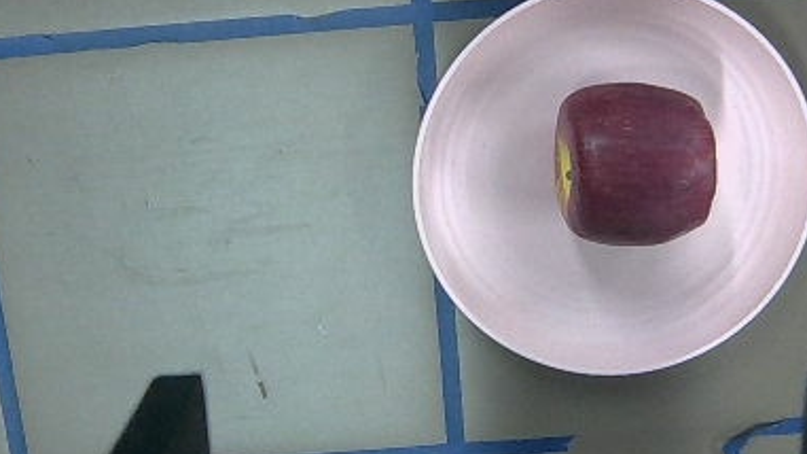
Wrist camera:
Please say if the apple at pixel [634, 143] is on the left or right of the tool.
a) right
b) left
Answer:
a
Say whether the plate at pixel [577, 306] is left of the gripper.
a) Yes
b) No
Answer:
b
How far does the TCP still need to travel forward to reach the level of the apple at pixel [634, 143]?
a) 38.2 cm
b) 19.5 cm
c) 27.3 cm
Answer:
c
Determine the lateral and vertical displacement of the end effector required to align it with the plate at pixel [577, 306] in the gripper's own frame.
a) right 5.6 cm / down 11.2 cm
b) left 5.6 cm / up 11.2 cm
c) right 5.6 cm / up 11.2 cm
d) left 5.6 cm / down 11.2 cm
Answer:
a
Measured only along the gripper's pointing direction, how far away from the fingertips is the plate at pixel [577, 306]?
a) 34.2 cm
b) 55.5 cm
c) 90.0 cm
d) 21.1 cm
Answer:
a
